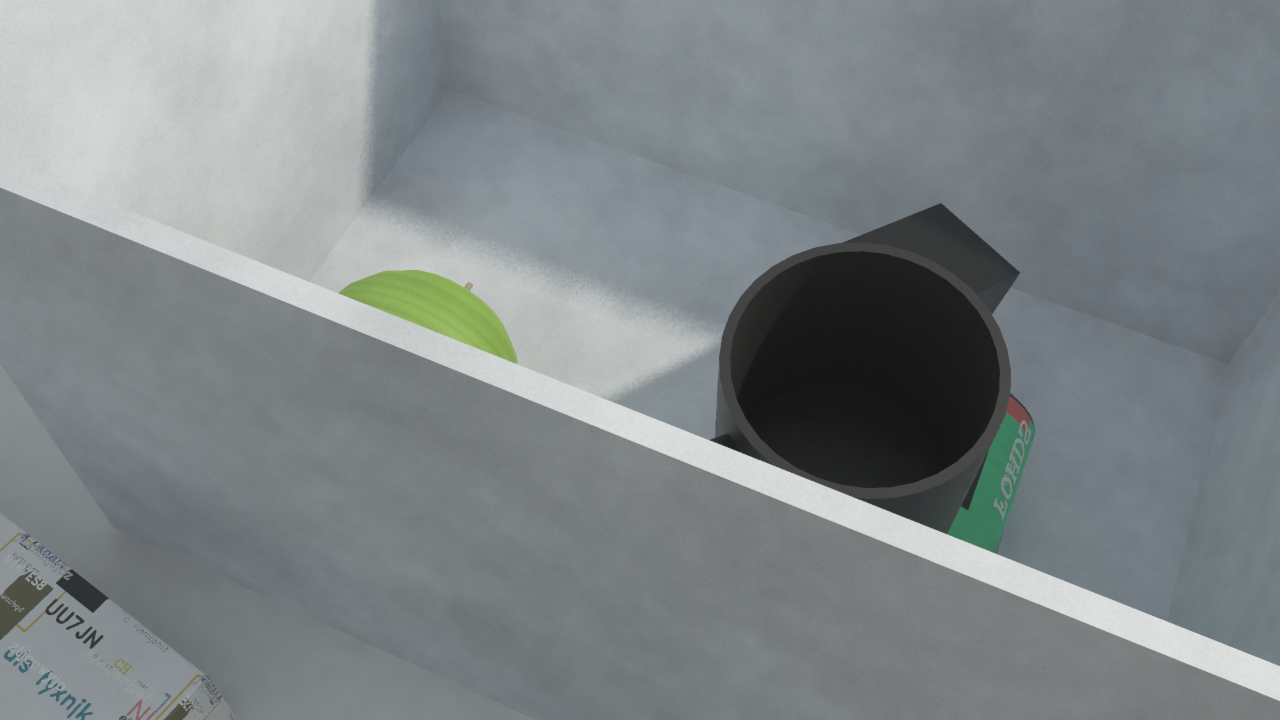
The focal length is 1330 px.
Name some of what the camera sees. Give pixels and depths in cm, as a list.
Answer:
- mug [865, 377]: 44.3 cm

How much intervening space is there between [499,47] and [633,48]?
7.0 centimetres

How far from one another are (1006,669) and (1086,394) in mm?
283

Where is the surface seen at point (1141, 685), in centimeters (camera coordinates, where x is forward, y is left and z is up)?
(26.5, -10.0, -6.5)

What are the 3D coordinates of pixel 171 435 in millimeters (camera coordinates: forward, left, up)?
(392, 138, -22)

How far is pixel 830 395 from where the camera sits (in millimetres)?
451

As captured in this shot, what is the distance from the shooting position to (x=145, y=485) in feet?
1.45

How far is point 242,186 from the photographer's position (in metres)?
0.49

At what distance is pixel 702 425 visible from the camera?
0.53 m

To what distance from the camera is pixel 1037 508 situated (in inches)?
20.19

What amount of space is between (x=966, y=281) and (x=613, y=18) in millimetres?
185

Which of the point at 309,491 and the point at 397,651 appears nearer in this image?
the point at 309,491

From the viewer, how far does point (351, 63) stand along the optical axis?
52.9cm

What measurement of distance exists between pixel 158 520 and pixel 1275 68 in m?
0.41

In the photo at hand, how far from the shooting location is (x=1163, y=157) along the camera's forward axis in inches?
19.02

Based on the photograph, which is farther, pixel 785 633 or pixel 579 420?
pixel 785 633

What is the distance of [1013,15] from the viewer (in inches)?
18.21

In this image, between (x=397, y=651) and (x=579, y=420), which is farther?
(x=397, y=651)
